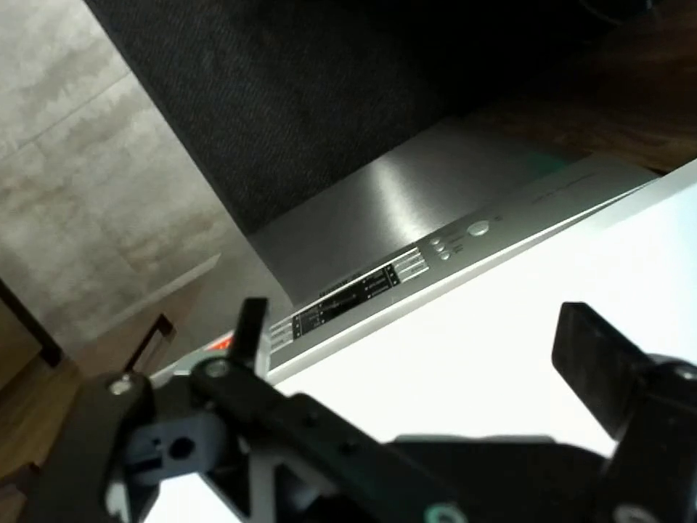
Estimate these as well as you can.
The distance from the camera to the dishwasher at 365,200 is 90.1 cm.
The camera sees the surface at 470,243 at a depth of 50.5 cm.
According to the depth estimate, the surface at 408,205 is 74.5 cm from the camera.
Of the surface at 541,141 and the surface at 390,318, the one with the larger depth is the surface at 541,141.
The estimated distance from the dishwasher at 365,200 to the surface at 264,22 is 61.6 cm.
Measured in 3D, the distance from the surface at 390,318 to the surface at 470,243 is 10.3 cm.
